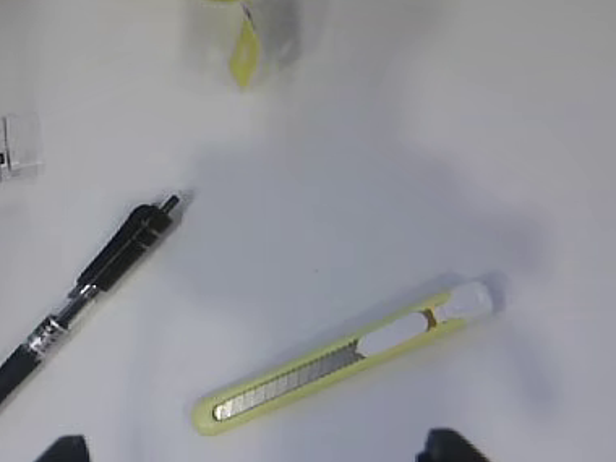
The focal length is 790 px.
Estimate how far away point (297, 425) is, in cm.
32.0
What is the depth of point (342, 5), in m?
0.333
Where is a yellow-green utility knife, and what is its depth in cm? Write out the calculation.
Pixel: (444, 312)
Edges: (195, 424), (488, 293)
Apparent size = sqrt((488 - 195)**2 + (424 - 293)**2) = 321 px
Physical size ~ 12.6 cm
Distance = focal length * physical size / apparent size = 790 * 12.6 / 321 = 31.0 cm
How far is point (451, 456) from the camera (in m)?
0.107
